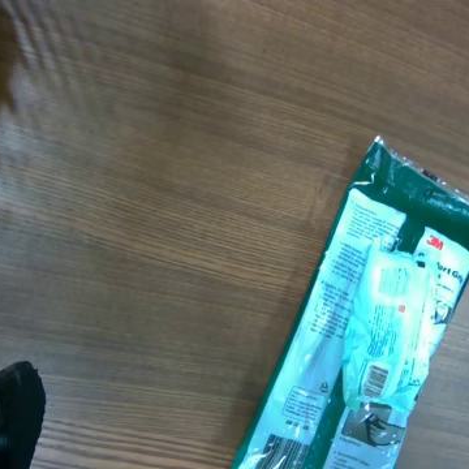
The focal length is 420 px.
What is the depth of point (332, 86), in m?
0.335
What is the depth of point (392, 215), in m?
0.336
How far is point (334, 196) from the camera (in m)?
0.336
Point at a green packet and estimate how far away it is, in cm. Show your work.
Location: (310, 431)
Edges: (303, 301), (430, 354)
Apparent size = √((430 - 303)² + (354 - 301)²) = 138 px
Real size ≈ 10.7 cm
Distance from the camera = focal length × real size / apparent size = 420 × 10.7 / 138 = 32.6 cm
